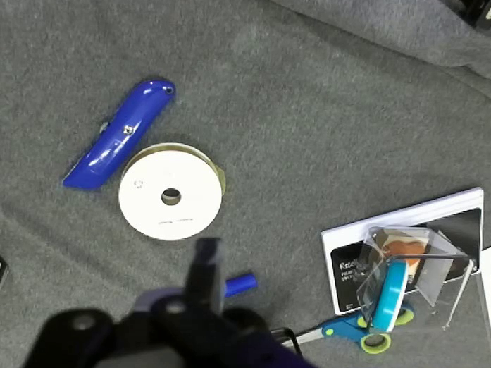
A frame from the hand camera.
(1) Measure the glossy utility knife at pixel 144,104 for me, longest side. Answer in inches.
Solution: 5.3 in
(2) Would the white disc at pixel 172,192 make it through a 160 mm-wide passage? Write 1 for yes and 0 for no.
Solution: 1
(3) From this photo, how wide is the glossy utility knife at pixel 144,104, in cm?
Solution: 3.2 cm
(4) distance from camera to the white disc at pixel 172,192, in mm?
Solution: 523 mm
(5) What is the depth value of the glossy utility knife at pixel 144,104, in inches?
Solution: 18.8 in
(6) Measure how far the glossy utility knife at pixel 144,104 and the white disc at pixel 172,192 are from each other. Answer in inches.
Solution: 3.7 in
